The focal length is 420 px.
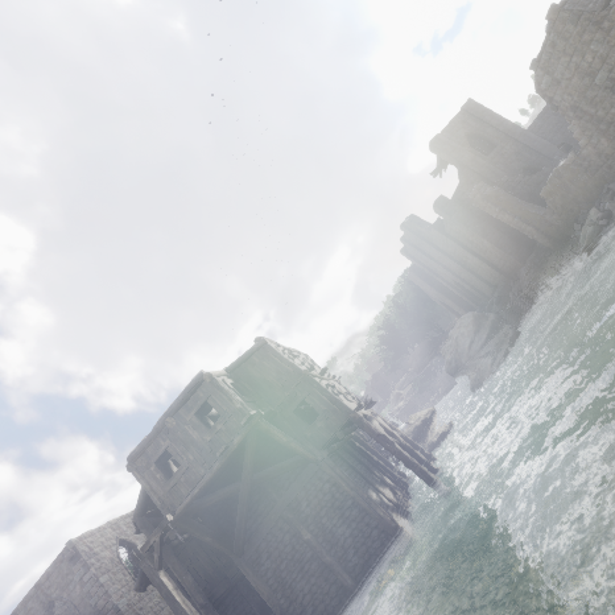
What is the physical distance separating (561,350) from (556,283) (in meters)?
10.4

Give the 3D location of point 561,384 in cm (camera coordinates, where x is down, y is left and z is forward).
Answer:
(248, -837, 1353)

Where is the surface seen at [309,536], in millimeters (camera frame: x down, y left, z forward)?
(8915, -203, 17865)

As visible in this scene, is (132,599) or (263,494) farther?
(132,599)

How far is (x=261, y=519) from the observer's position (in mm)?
18588

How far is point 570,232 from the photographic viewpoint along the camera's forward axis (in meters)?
26.1

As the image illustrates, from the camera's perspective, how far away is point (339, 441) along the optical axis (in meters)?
22.3

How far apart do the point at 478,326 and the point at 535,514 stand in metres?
26.4

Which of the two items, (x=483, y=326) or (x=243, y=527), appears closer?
(x=243, y=527)

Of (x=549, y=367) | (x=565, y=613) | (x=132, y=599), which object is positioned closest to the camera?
(x=565, y=613)

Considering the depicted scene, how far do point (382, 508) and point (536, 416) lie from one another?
7404 millimetres

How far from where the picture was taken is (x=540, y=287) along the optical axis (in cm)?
2829

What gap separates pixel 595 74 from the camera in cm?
1605

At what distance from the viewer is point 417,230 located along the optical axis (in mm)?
44513

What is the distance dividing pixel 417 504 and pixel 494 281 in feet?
91.6

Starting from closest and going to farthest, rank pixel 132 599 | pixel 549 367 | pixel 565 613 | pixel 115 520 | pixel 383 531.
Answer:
1. pixel 565 613
2. pixel 549 367
3. pixel 383 531
4. pixel 132 599
5. pixel 115 520

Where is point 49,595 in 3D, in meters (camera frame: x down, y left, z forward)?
(16.63, 14.90, 28.20)

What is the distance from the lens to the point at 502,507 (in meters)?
11.1

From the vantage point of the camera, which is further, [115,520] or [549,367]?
[115,520]

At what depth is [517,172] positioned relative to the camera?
34150mm

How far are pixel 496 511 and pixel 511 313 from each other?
2547 cm

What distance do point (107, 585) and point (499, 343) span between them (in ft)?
97.7

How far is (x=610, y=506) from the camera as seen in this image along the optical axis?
6.97 meters
